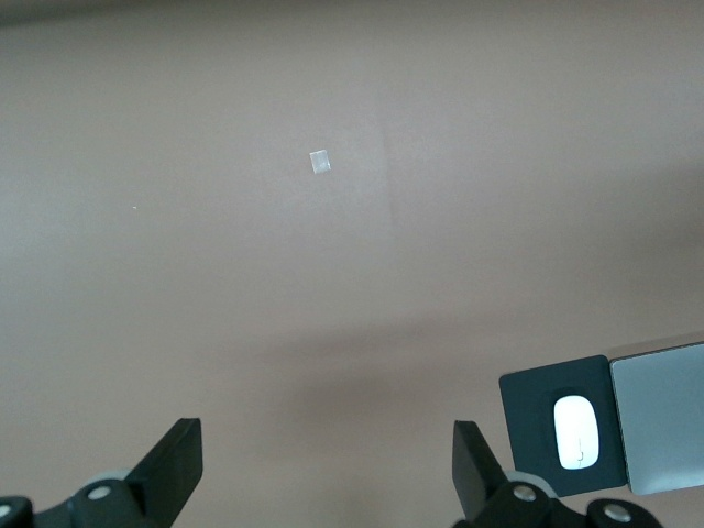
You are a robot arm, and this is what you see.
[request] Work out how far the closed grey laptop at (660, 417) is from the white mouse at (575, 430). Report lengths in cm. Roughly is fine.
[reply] Roughly 13 cm
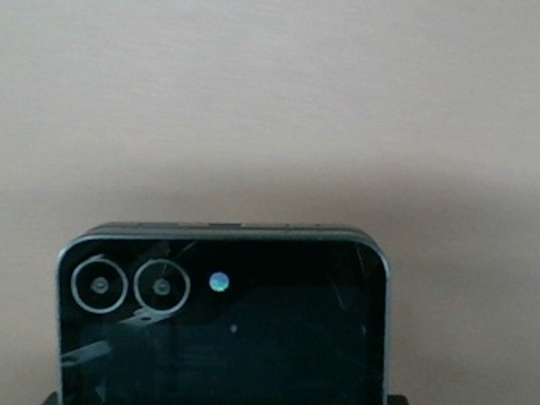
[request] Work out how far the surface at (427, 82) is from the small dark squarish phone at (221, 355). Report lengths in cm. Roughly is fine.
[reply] Roughly 11 cm
